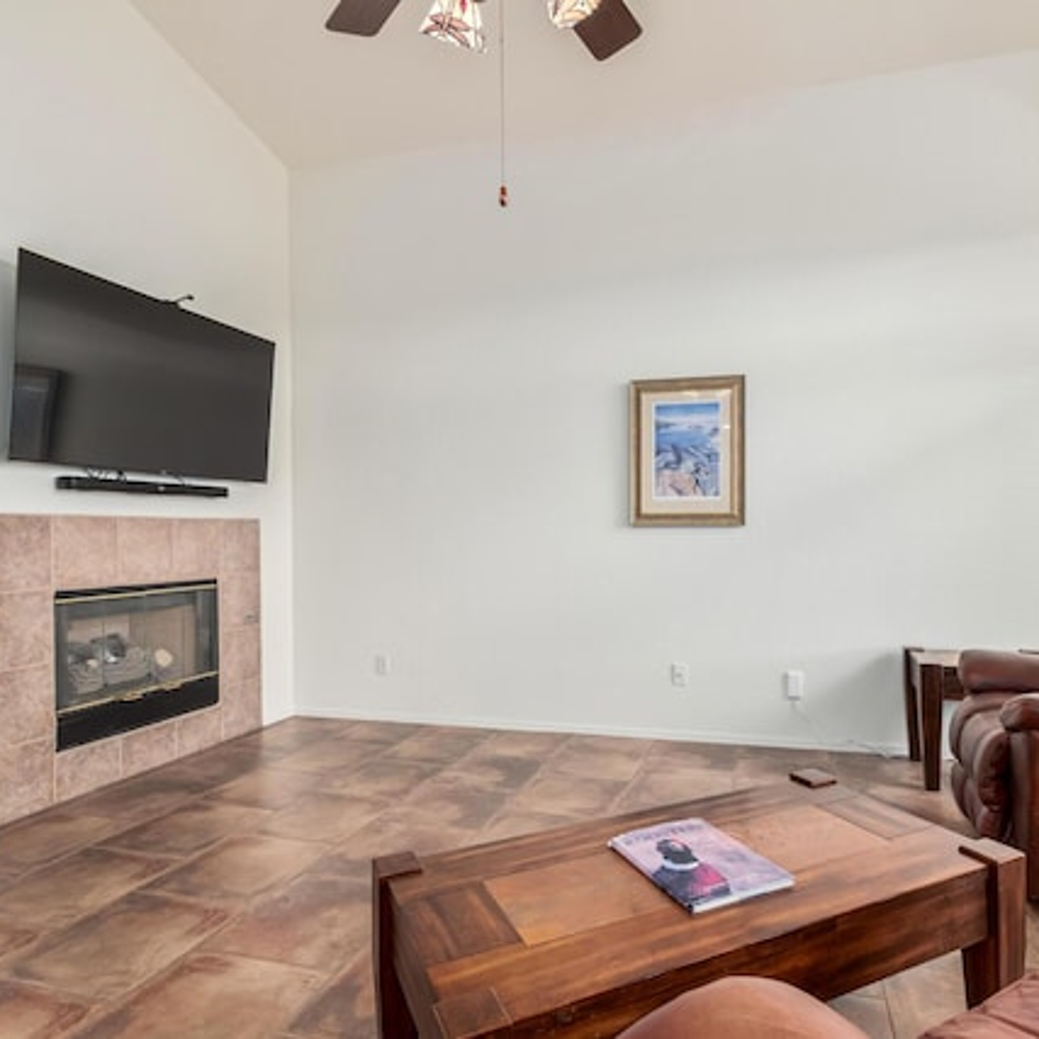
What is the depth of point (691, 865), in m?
1.469
